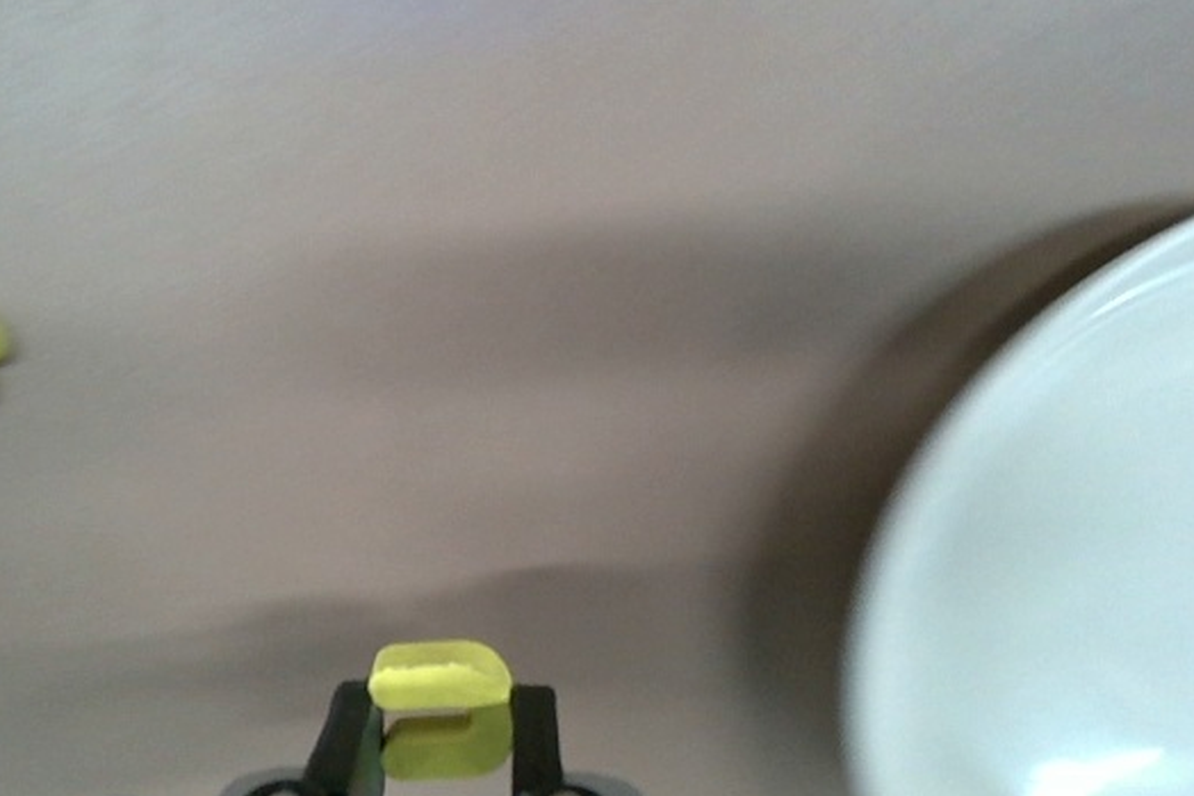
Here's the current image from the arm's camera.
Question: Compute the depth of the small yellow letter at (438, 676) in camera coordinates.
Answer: 14.8 cm

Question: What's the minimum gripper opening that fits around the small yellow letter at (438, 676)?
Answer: 2.3 cm

